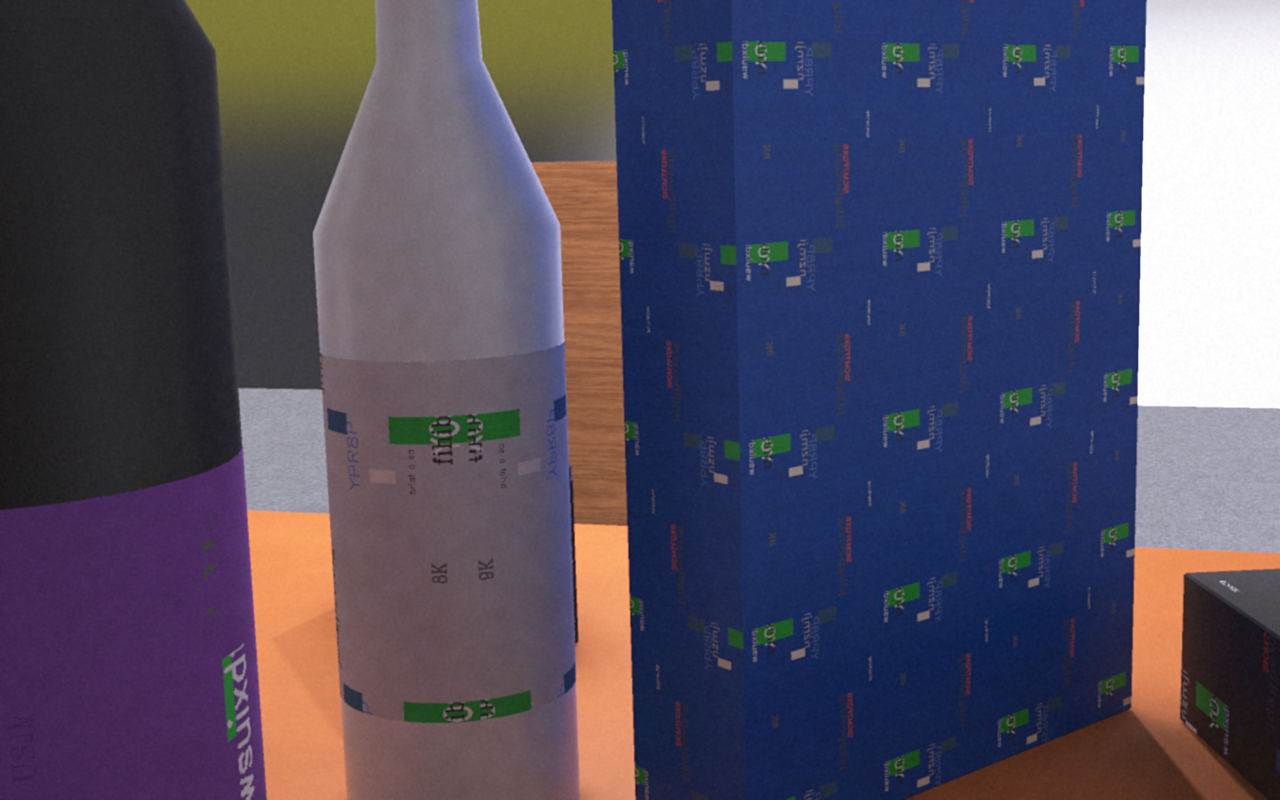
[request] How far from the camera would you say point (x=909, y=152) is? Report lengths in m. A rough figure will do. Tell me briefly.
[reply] It's 0.50m away.
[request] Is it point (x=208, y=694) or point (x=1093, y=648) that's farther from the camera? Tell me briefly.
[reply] Point (x=1093, y=648) is the farther one.
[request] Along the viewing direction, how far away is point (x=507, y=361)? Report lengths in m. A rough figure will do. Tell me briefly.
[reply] 0.49m, roughly.
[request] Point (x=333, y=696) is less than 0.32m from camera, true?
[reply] No
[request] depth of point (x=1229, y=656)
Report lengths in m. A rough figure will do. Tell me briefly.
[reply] That's 0.55m.
